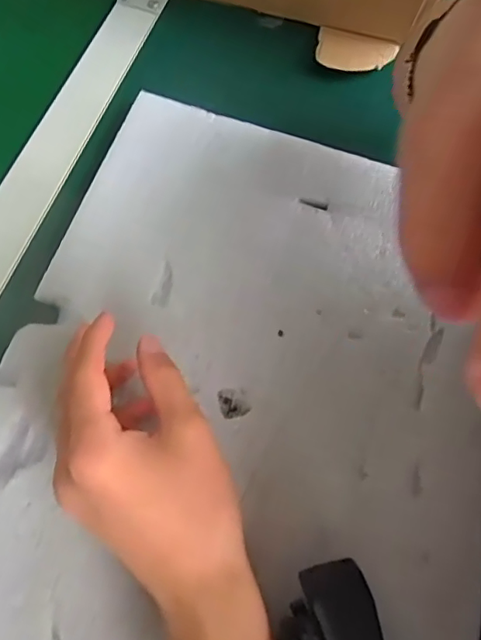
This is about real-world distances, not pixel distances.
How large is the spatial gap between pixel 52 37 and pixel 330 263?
1.171 ft

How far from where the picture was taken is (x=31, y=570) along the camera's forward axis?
0.291 meters

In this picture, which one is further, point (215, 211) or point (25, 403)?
point (215, 211)

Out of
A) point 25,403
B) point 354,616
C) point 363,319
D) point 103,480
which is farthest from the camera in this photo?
point 363,319

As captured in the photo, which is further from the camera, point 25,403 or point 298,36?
point 298,36

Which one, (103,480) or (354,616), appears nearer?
(103,480)

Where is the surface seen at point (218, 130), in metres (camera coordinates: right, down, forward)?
(-0.016, -0.140, 0.377)

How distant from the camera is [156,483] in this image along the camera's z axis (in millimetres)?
245

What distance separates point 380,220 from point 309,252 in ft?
0.180

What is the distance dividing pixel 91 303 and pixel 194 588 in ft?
0.538

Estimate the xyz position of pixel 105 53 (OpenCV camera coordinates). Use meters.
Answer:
(-0.107, -0.213, 0.394)

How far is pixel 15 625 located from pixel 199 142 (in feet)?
0.987

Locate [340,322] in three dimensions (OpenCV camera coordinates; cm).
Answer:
(6.0, -0.2, 34.8)

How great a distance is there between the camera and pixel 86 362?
0.264m

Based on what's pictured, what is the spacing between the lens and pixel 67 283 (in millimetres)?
332

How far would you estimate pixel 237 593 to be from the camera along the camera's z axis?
25.1 cm

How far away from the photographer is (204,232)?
35.6 cm

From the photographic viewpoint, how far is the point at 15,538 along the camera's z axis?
29.3 cm

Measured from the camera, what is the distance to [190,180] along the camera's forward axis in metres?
0.367

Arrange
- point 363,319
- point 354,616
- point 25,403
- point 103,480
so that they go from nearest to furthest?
point 103,480 < point 354,616 < point 25,403 < point 363,319

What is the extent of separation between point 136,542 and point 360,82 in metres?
0.364

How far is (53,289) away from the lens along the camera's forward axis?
12.95 inches

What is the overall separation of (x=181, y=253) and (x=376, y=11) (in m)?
0.253
